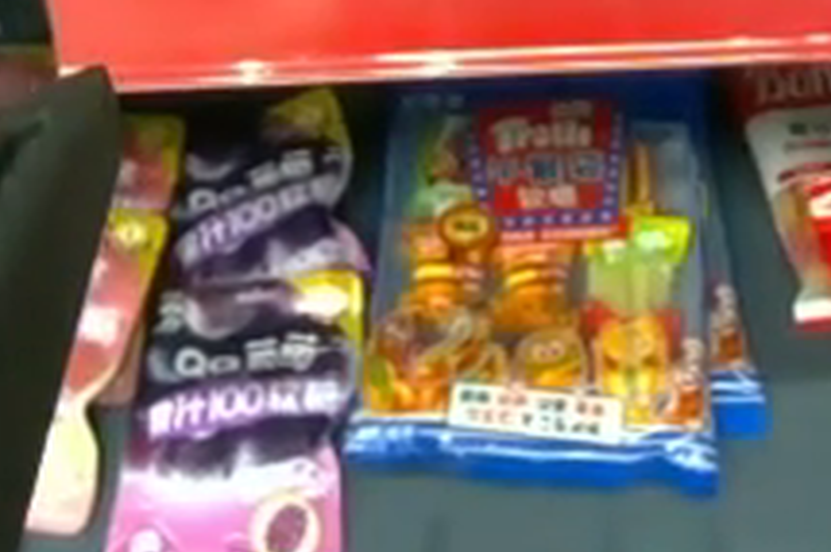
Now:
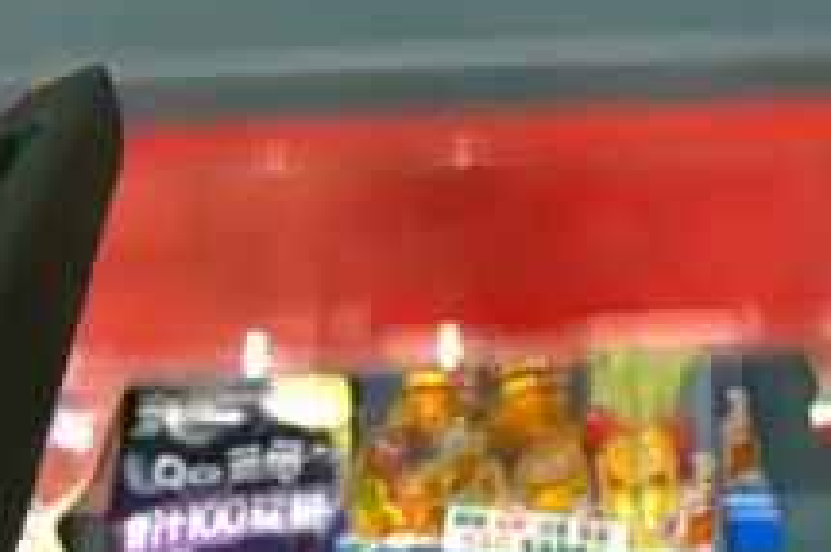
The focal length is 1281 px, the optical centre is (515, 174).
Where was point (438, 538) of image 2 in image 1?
[444, 413]
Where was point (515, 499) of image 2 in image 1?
[517, 378]
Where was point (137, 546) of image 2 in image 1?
[161, 428]
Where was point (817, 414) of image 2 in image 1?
[801, 311]
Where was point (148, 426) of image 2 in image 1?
[170, 323]
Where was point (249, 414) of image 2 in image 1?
[264, 312]
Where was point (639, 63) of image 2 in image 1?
out of view
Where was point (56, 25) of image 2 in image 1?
out of view
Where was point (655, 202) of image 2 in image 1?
out of view
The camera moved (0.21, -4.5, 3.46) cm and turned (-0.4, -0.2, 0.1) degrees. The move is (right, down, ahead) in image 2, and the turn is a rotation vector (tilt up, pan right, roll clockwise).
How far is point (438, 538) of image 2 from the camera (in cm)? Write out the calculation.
Same point in image 1: (444, 413)
Lens distortion: small
Without the rotation = (444, 413) rotated by (0.4, 0.2, -0.1) degrees = (449, 404)
Parallax in y = 404 - 538 = -134 px
Pixels from centre = 404 - 174 = 230 px
Depth = (focal length * move down - pixels from centre * move ahead) / parallax = (1281 * (-4.5) - 230 * 3.46) / (-134) = (-5764.5 - 795.8) / (-134) = -6560.3 / (-134) = 49.0 cm
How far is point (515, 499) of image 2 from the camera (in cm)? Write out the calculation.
Same point in image 1: (517, 378)
Lens distortion: small
Without the rotation = (517, 378) rotated by (0.4, 0.2, -0.1) degrees = (522, 369)
Parallax in y = 369 - 499 = -130 px
Pixels from centre = 369 - 174 = 195 px
Depth = (focal length * move down - pixels from centre * move ahead) / parallax = (1281 * (-4.5) - 195 * 3.46) / (-130) = (-5764.5 - 674.7) / (-130) = -6439.2 / (-130) = 49.5 cm
